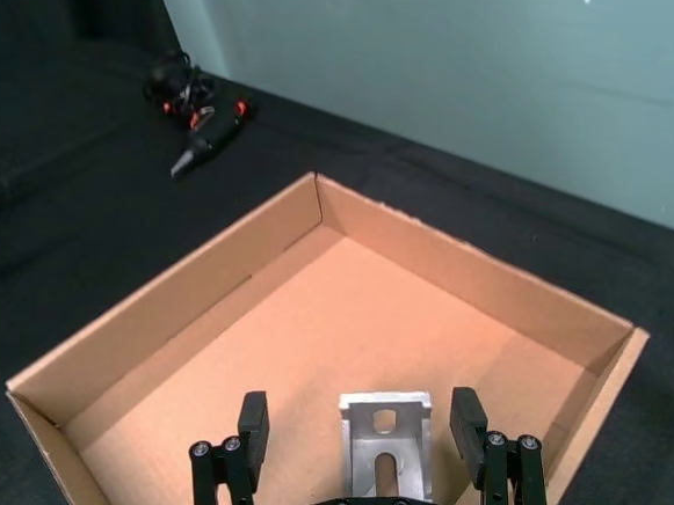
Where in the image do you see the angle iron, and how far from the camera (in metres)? (384, 448), 0.195 metres
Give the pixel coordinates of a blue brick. can't see any blue brick
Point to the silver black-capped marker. not in this picture
